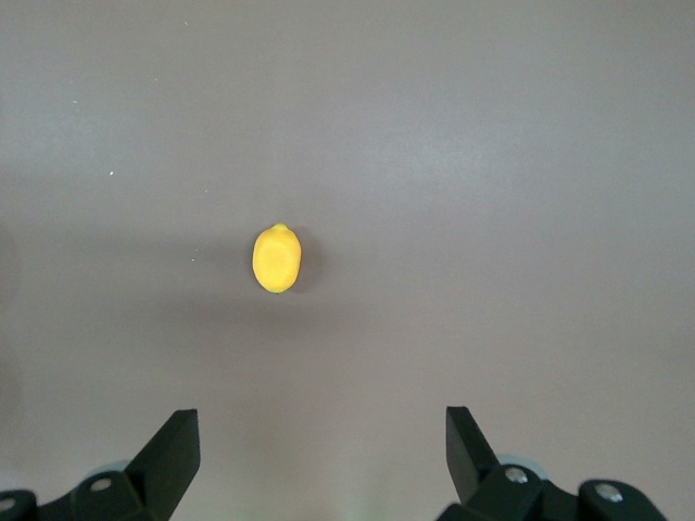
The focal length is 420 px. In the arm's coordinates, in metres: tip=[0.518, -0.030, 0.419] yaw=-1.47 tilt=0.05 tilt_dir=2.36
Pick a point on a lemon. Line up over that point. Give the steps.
Lemon: pixel (278, 249)
Going straight down, the gripper lands at: (350, 260)
Offset right in the image ≈ -0.089 m
Offset up in the image ≈ 0.022 m
Image right, in the arm's axes = (cos(yaw), sin(yaw)) = (cos(-1.47), sin(-1.47)) = (0.101, -0.995)
Image up, in the arm's axes = (-sin(yaw), cos(yaw)) = (0.995, 0.101)
Move = offset right · image right + offset up · image up = -0.089 · (0.101, -0.995) + 0.022 · (0.995, 0.101) = (0.013, 0.091) m
Goal = tip + move = (0.518, -0.030) + (0.013, 0.091) = (0.531, 0.061) m
Distance to move = √(0.013² + 0.091²) = 0.092 m
Already lined up (within 0.02 m)? 0.092 ≥ 0.02, so no
